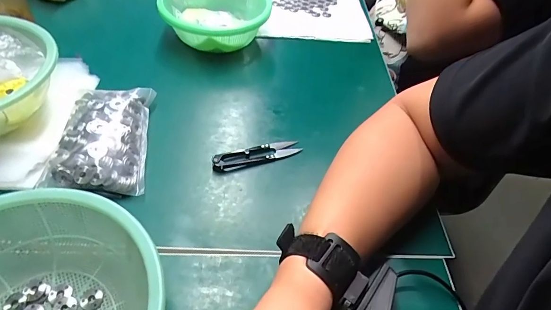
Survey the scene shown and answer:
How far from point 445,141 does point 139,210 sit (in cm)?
28.6

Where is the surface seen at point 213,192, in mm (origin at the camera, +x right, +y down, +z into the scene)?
(-65, 39, 364)

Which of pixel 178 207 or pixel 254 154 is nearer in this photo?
pixel 178 207

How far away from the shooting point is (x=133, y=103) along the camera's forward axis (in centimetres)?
39.9

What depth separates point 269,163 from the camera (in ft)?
1.285

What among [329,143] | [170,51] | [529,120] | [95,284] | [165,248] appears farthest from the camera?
[170,51]

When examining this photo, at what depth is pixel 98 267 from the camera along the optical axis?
29.2 centimetres

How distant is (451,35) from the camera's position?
470mm

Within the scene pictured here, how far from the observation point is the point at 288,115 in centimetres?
45.2

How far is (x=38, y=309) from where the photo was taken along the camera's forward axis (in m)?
0.275

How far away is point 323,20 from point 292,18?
2.31 inches

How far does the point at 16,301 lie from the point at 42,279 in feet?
0.071

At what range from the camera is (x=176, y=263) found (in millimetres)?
308

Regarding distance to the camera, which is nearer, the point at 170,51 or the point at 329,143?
the point at 329,143

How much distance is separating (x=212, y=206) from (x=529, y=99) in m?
0.277

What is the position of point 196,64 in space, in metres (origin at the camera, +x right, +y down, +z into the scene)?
(-0.116, -0.134, 0.515)

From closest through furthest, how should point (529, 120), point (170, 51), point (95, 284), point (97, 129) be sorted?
point (529, 120), point (95, 284), point (97, 129), point (170, 51)

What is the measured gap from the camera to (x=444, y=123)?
0.288 m

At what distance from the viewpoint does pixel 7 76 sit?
39.6 centimetres

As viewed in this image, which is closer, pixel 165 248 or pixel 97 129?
pixel 165 248

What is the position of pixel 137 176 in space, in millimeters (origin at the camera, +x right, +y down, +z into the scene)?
(-142, 22, 358)

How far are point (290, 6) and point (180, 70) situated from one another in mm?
263

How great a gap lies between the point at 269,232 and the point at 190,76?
27.5 cm
